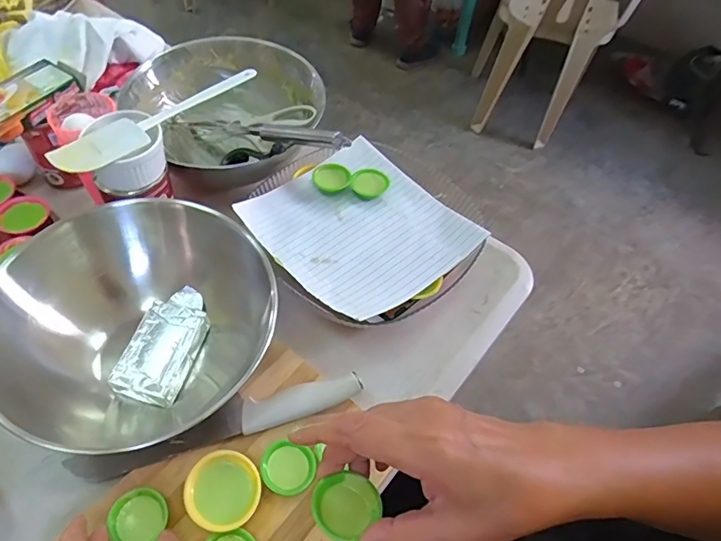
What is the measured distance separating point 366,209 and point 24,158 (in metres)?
0.434

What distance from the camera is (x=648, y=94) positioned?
2424 mm

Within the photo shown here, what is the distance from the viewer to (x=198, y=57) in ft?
2.093

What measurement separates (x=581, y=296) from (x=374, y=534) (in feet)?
4.649

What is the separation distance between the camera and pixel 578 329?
1467mm

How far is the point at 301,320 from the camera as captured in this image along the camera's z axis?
1.601ft

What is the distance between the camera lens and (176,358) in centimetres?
43.6

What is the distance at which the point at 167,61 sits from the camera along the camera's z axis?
0.615m

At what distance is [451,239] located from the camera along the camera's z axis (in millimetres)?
517

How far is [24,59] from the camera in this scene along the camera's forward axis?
0.628 m

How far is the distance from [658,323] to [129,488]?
1.509 meters

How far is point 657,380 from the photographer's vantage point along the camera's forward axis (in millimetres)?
1378

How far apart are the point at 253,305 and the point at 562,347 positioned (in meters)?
1.150

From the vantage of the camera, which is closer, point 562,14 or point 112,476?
point 112,476

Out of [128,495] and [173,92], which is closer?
[128,495]

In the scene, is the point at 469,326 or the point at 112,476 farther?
the point at 469,326

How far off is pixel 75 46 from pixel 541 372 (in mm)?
1281

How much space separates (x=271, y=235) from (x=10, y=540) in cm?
34.3

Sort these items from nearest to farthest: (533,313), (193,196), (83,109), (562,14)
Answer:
(83,109), (193,196), (533,313), (562,14)

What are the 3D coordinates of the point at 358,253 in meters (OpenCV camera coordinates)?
(-0.004, -0.017, 0.502)

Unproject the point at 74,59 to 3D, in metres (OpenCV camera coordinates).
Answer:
(-0.408, -0.301, 0.645)

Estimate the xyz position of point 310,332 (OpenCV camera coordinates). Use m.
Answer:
(-0.052, 0.063, 0.487)

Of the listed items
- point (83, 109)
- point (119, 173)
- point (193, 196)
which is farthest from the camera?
point (193, 196)
